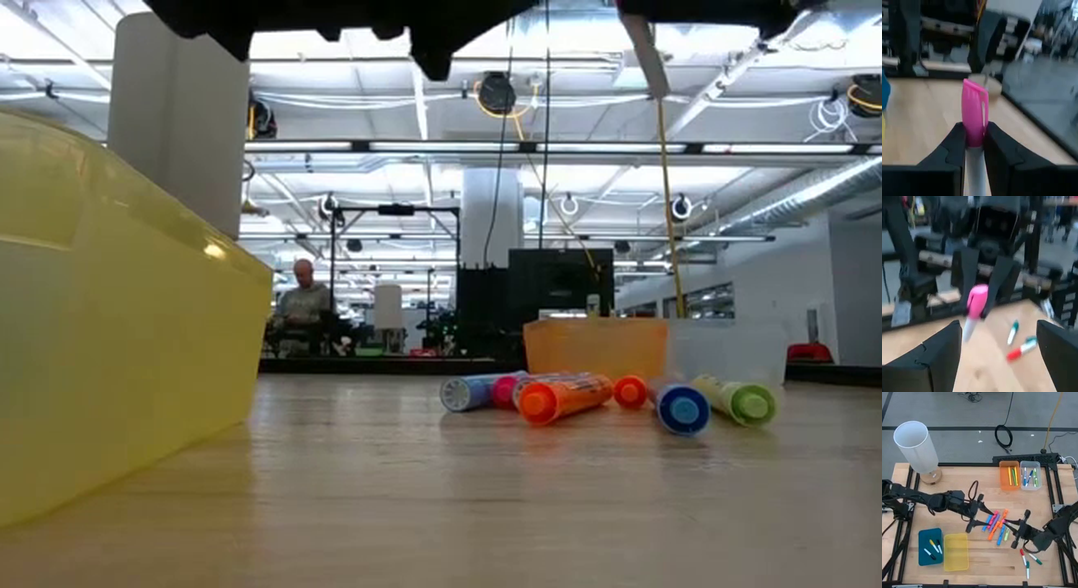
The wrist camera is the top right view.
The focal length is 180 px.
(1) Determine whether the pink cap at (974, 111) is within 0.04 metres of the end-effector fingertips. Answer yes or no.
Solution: Yes
